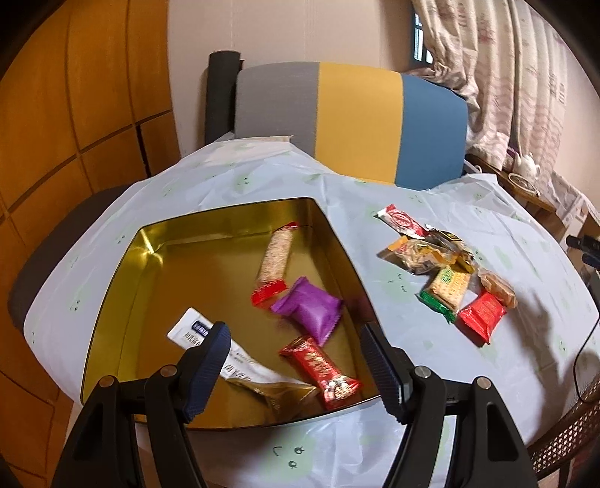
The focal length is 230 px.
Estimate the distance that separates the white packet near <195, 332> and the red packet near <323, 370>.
~13.5 cm
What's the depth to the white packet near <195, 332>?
~21.8 cm
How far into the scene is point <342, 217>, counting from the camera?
~37.7 cm
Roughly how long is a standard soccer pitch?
A standard soccer pitch is roughly 105 metres long.
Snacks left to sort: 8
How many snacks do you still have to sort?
8 snacks.
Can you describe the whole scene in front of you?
A table with a pale, wrinkled cover holds a shiny gold tray with a few wrapped snacks in it, and more wrapped snacks lie in a pile to the right of the tray. Behind the table is a padded backrest with grey, yellow and blue panels, with a patterned curtain to the right. My black gripper fingers reach in from the bottom of the view.
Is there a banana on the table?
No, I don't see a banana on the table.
